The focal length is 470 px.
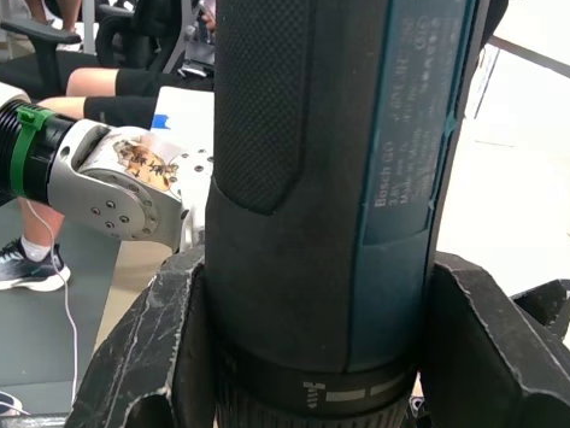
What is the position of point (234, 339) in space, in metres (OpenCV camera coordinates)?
(-0.008, 0.020, 0.075)

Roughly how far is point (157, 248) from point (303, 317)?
296mm

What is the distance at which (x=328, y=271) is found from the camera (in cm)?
6.4

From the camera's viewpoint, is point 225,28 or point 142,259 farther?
point 142,259

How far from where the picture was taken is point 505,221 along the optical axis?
464 millimetres

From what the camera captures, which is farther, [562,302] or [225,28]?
[562,302]

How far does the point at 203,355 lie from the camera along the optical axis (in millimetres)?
75

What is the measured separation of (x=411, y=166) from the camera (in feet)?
0.201

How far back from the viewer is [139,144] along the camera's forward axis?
271 mm

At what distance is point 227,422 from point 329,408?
0.076ft

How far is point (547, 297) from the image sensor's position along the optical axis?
0.152 metres

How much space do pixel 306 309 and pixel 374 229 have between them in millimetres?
15

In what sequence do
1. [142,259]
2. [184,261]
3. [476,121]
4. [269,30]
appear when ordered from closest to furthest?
1. [269,30]
2. [184,261]
3. [142,259]
4. [476,121]

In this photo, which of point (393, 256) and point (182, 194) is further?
point (182, 194)

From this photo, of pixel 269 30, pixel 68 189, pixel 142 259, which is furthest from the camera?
pixel 142 259

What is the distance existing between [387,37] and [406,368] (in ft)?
0.169

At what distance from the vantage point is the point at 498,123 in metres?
0.739

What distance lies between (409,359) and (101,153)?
0.751 feet

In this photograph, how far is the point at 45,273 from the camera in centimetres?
138.3

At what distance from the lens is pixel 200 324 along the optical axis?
74 mm

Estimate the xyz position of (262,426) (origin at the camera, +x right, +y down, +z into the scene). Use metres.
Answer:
(-0.004, 0.035, 0.079)

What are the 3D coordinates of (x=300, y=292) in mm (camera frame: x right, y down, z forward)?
(2, 11, 66)
